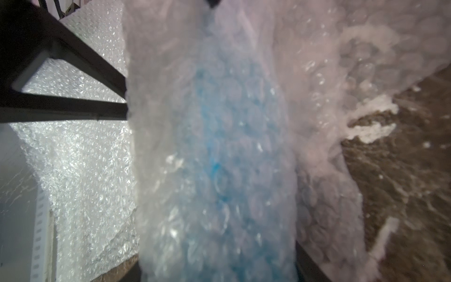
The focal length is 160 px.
| the bubble wrap at column 77, row 153 distance along gripper axis | 12.4 cm. |
| the bubble wrap at column 77, row 153 sideways correction | Left by 20.4 cm. |
